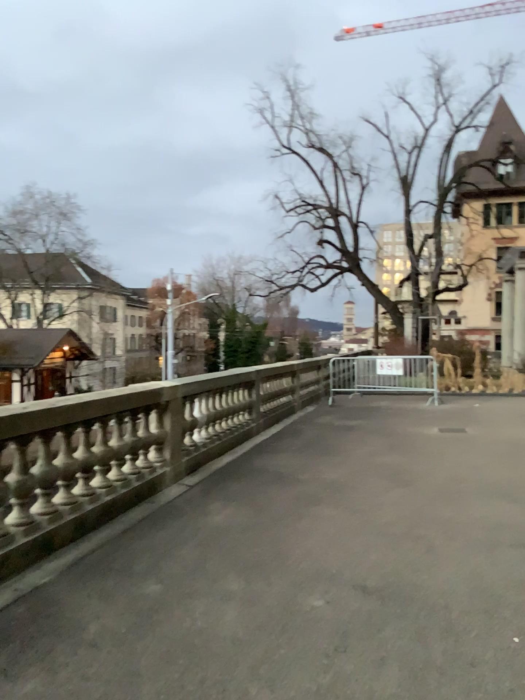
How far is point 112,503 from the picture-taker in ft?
15.9

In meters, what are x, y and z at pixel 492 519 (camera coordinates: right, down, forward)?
(1.84, 1.42, 4.62)

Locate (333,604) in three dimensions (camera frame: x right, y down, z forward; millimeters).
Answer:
(407, 1477, 3266)

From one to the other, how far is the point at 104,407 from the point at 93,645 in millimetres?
2215

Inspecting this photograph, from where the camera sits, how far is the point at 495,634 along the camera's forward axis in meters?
2.88

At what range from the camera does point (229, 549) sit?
4145mm

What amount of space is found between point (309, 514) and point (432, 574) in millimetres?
1476

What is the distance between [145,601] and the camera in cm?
334

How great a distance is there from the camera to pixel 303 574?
3.69m

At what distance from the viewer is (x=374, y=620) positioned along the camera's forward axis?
3.05 meters

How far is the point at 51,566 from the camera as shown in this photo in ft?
12.5

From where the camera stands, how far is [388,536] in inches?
171

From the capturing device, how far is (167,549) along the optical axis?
415cm

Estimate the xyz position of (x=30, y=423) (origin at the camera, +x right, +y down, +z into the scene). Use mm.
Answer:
(-1577, 556, 3949)

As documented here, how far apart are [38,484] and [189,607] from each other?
153 cm
